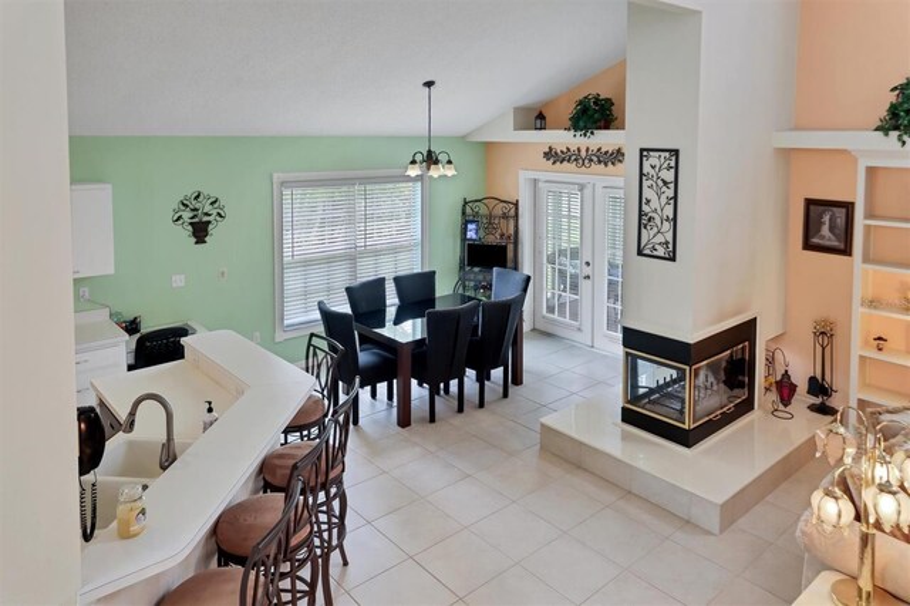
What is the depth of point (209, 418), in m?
3.427
